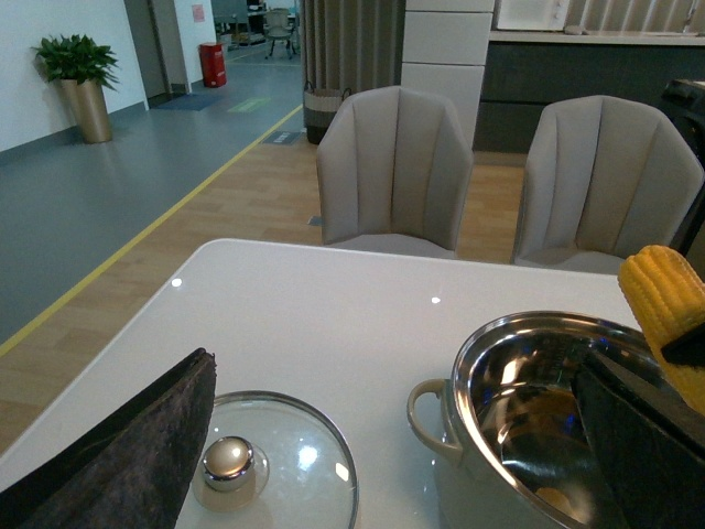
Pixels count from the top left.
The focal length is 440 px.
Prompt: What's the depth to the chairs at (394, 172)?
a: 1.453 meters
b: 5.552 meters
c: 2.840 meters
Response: a

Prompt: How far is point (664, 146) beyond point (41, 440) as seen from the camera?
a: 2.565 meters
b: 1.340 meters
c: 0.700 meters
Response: c

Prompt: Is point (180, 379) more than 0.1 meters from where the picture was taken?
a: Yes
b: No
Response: b

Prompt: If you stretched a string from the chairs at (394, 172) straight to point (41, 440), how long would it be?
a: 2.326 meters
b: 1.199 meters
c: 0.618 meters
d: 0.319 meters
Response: b

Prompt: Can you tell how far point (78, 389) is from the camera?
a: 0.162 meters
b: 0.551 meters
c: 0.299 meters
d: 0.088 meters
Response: b

